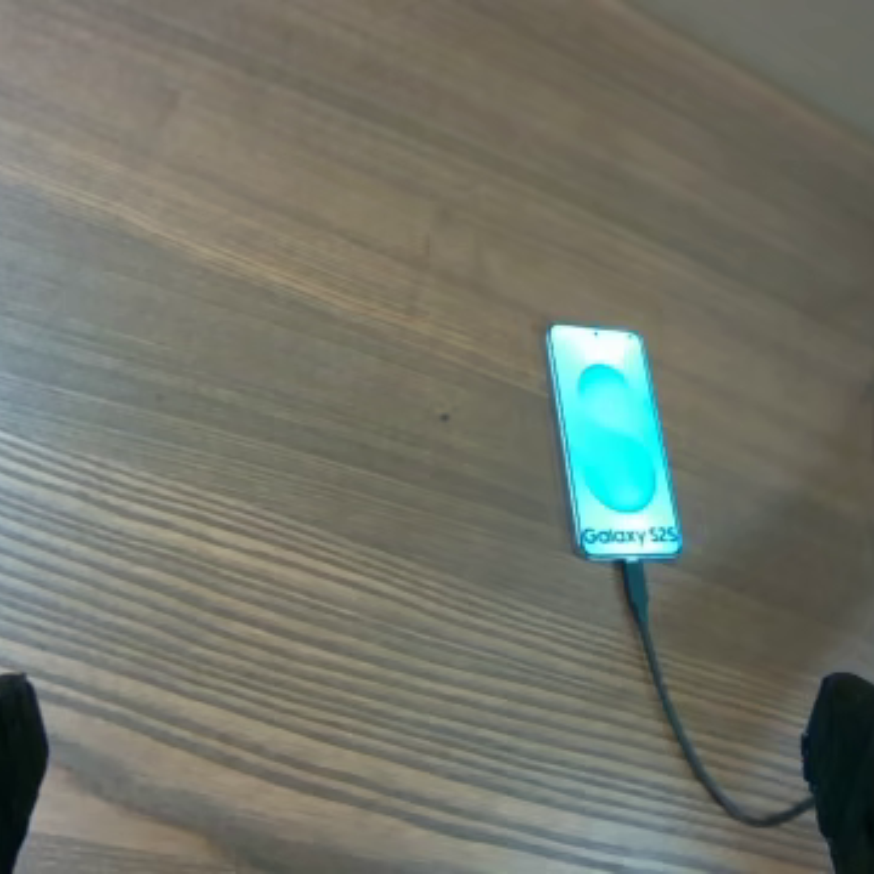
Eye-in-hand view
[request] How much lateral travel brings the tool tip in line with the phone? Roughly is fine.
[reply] My estimate is 11 cm to the right.
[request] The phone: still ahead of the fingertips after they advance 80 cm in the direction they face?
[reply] No.
